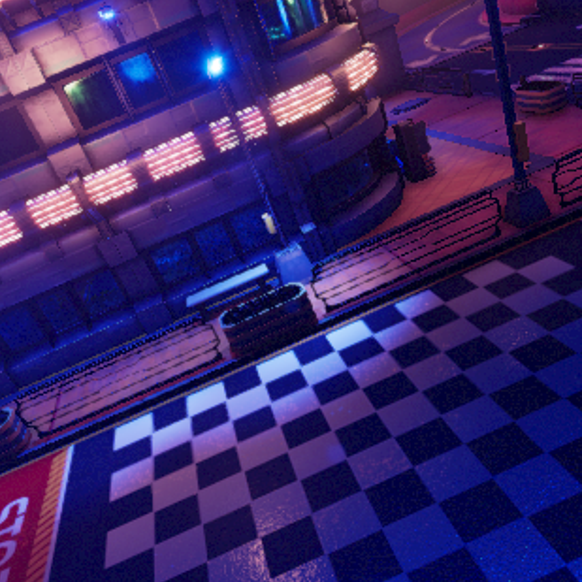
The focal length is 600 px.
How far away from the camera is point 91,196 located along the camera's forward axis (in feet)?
52.4

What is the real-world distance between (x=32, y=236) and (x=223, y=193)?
5138 mm

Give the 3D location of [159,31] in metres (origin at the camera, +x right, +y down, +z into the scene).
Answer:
(-3.21, -6.25, 15.93)

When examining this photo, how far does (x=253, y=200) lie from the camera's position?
1771 cm

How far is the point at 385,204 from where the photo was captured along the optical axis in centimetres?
1942

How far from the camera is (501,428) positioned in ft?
31.2

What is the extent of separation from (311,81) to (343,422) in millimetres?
9597

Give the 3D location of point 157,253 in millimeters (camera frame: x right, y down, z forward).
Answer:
(-3942, -1000, 18317)

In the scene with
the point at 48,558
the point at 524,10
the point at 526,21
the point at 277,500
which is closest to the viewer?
the point at 277,500

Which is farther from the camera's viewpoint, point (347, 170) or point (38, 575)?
point (347, 170)

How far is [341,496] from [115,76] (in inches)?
485

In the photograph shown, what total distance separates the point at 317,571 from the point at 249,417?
4655 mm

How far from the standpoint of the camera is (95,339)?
18.0 m

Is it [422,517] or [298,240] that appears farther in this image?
[298,240]

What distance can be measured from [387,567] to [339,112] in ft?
45.4

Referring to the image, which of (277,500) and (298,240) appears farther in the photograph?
(298,240)

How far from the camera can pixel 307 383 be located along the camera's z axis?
508 inches

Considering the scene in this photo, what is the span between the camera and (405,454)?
32.1 ft

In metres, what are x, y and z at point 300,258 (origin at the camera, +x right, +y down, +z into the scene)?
(0.28, -0.79, 17.03)

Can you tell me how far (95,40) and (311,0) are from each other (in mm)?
6122

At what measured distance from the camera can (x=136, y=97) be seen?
16.9m

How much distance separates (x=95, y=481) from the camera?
1246 cm

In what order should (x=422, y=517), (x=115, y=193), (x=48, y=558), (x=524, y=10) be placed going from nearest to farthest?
(x=422, y=517) < (x=48, y=558) < (x=115, y=193) < (x=524, y=10)
